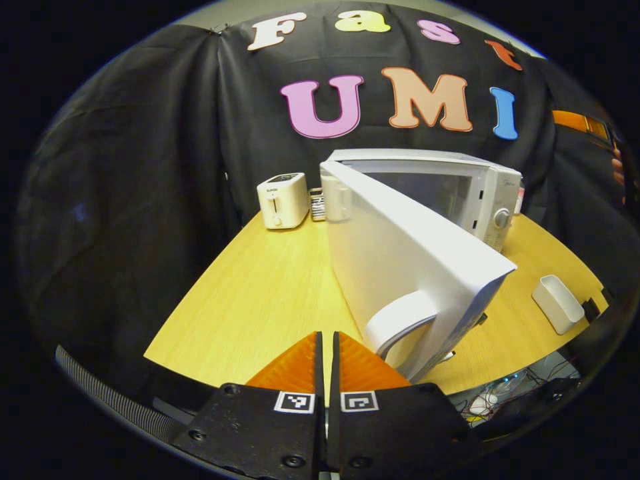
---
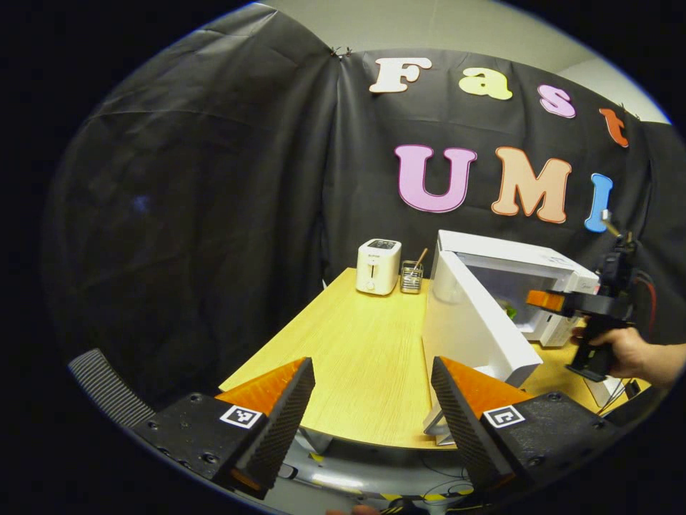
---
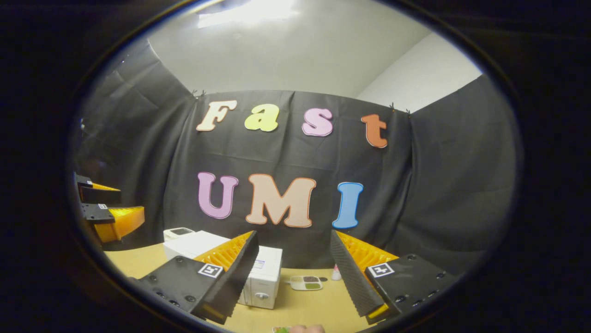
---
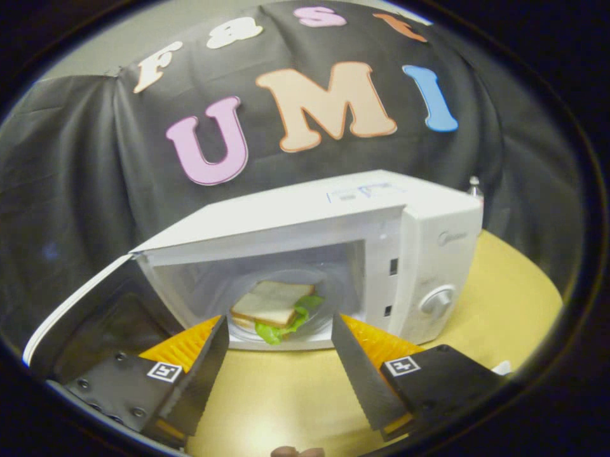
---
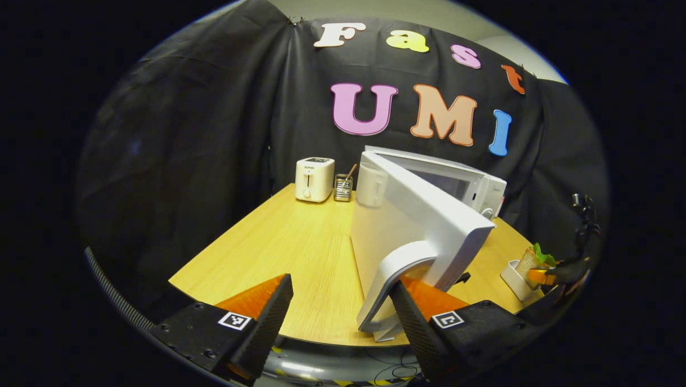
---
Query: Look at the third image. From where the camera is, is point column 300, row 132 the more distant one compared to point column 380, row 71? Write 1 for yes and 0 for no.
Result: 0
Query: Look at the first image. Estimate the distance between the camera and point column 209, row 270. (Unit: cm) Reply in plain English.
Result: About 47.1 cm.
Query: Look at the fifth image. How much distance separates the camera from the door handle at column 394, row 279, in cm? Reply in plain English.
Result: It's roughly 11.1 cm from the lens.
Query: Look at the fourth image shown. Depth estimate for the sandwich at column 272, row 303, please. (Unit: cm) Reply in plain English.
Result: Close to 30.0 cm.
